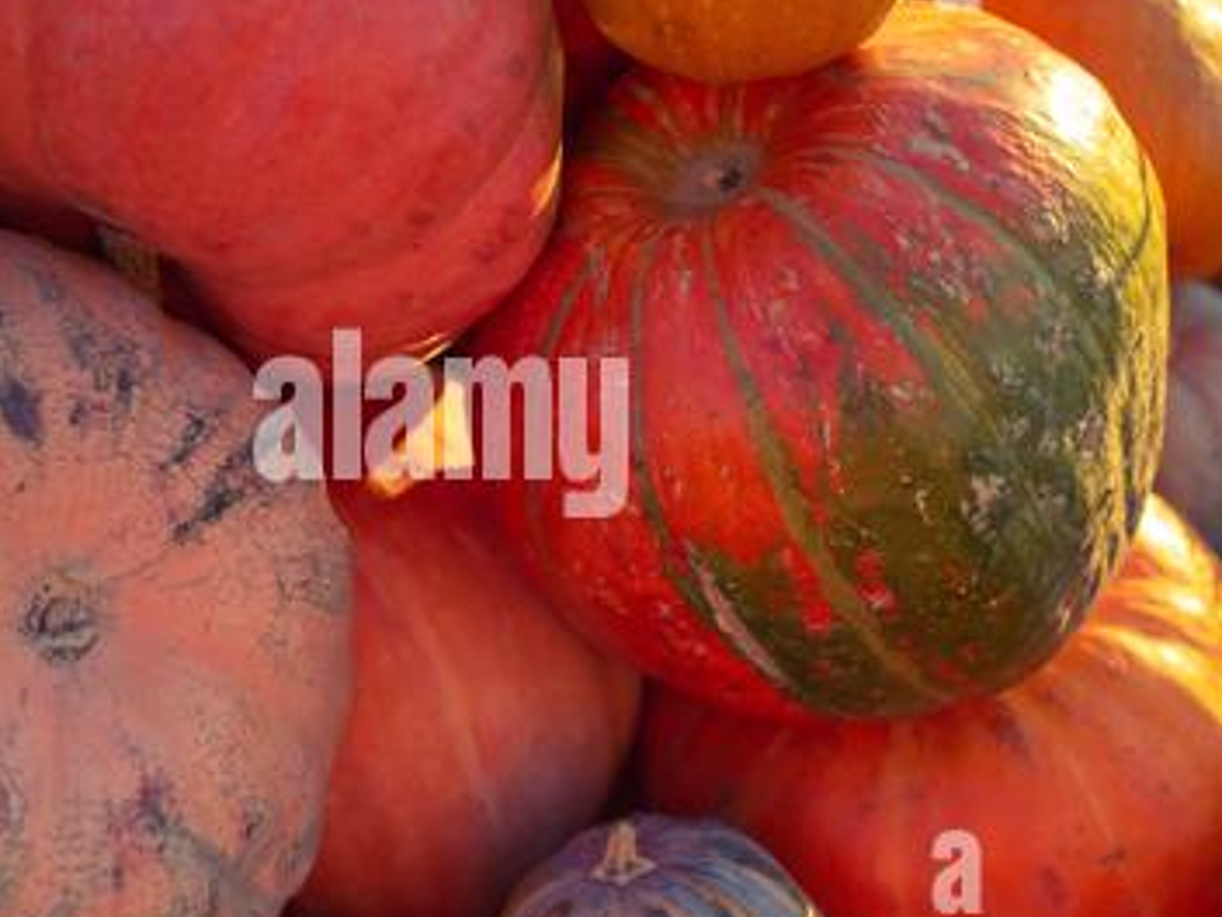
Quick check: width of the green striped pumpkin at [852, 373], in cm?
29.0 centimetres
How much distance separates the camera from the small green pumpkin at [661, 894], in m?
1.181 metres
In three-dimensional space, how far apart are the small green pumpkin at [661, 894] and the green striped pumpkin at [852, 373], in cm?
21.7 centimetres
